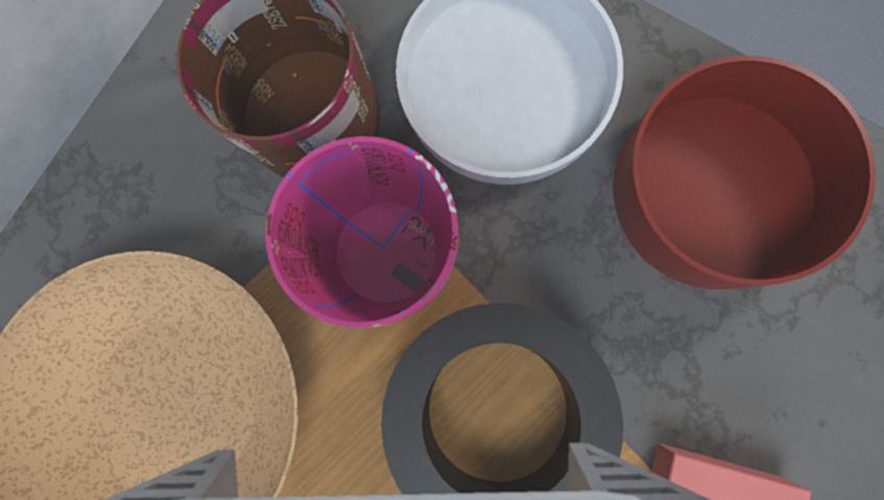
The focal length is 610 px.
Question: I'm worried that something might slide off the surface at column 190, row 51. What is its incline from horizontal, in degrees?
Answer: 90 deg

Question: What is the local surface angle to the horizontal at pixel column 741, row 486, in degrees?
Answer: 0 deg

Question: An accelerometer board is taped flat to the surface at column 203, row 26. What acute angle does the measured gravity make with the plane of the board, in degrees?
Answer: 0 deg

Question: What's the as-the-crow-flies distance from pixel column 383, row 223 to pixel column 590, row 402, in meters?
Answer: 0.150 m

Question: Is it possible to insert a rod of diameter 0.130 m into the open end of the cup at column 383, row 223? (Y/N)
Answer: N

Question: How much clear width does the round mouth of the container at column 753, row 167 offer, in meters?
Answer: 0.111 m

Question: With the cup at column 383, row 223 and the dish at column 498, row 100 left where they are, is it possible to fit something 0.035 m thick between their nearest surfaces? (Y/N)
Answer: N

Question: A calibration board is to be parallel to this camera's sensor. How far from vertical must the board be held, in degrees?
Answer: 82 deg

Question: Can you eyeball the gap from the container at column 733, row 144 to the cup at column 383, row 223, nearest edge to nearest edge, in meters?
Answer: 0.091 m

